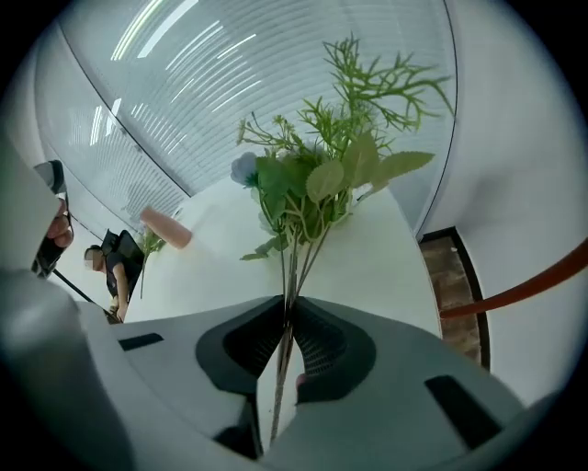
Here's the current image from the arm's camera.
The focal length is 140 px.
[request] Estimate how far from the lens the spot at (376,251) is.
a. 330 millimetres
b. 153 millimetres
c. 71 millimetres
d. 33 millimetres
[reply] b. 153 millimetres
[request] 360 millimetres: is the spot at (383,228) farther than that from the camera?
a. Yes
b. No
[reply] b. No
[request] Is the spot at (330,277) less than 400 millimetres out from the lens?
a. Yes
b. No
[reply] a. Yes
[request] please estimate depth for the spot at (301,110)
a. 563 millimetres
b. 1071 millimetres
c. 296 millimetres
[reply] c. 296 millimetres
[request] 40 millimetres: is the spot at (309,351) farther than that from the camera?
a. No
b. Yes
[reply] b. Yes
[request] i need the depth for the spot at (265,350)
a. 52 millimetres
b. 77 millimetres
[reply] b. 77 millimetres
